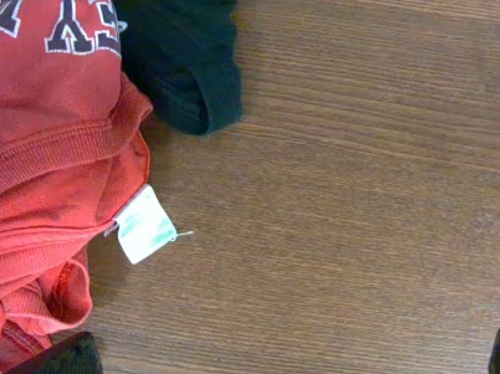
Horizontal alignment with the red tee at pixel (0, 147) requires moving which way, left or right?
Left

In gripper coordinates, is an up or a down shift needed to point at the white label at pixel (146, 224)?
Down

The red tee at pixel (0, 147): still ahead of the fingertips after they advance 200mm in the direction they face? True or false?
False

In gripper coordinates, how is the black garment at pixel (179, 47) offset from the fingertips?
69mm left; 54mm up; 185mm forward

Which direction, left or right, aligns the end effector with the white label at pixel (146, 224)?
Left

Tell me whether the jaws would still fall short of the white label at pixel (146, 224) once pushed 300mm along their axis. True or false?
False

